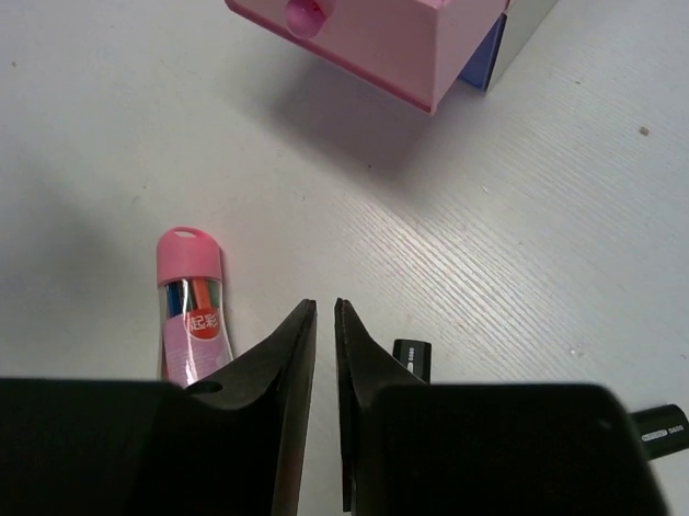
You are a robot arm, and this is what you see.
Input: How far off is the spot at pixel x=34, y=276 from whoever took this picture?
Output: 34.3 centimeters
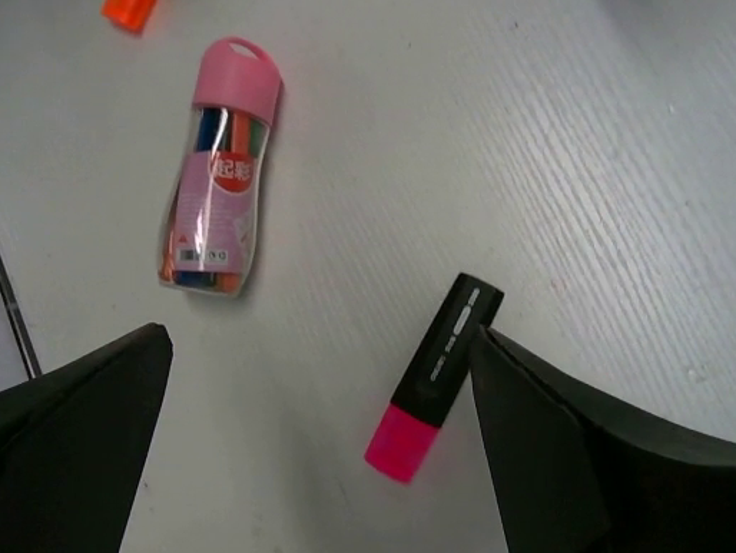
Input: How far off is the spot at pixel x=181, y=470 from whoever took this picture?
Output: 31.8 centimeters
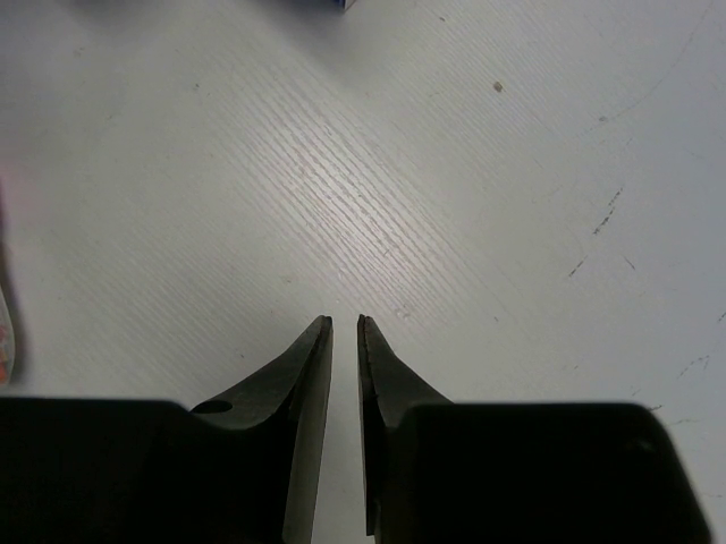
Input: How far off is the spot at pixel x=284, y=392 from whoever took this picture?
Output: 8.5 centimeters
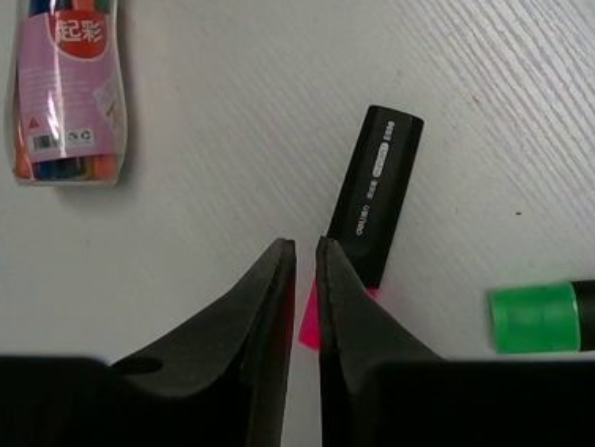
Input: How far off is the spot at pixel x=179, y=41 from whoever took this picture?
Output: 28.1 centimeters
